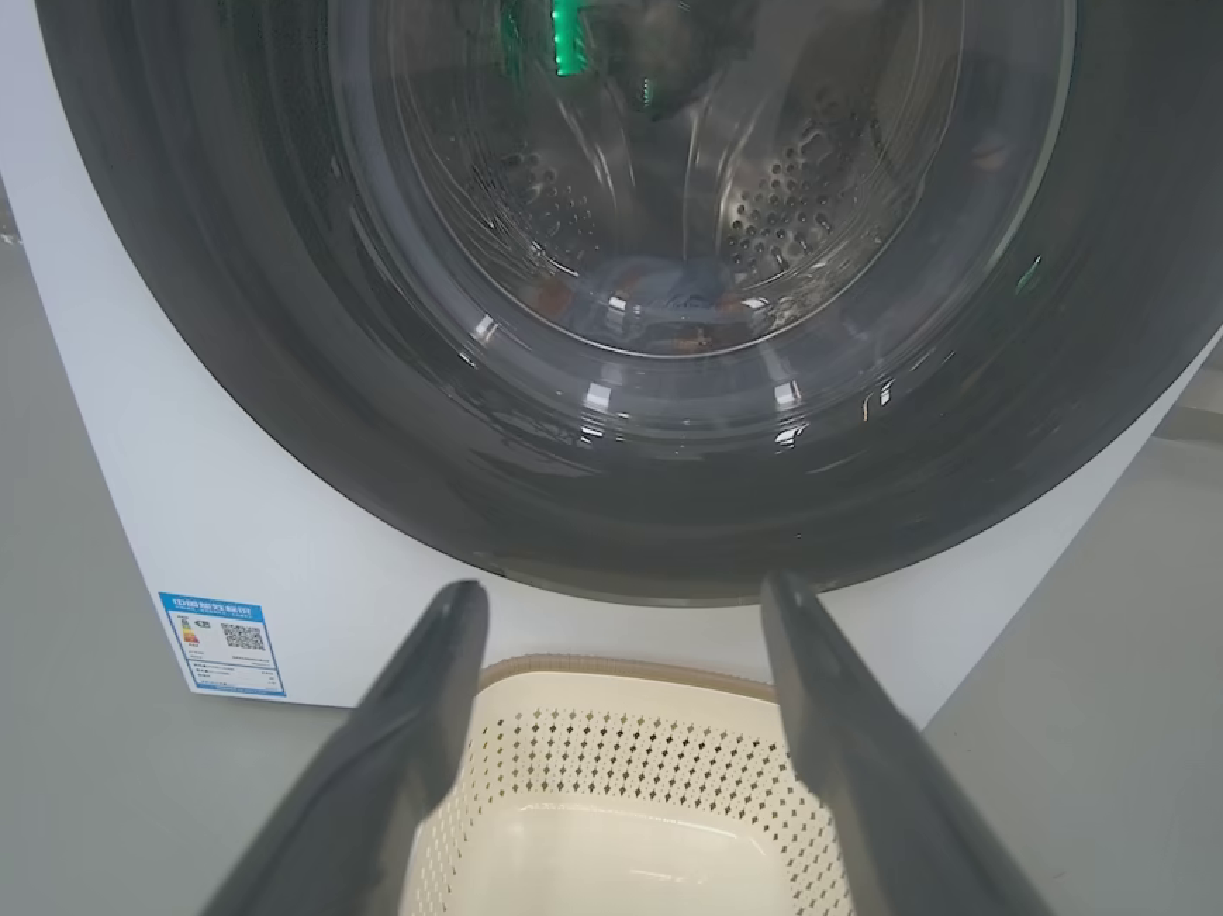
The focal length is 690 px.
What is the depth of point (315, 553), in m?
0.418
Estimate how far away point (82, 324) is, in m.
0.325
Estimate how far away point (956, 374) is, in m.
0.325
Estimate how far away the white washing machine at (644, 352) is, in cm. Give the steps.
Actual size ≈ 53.6 cm
Endpoints: (61, 352), (1201, 352)
Size in the image = 1201 - 61 = 1140 px
Depth = focal length × actual size / size in the image = 690 × 53.6 / 1140 = 32.4 cm
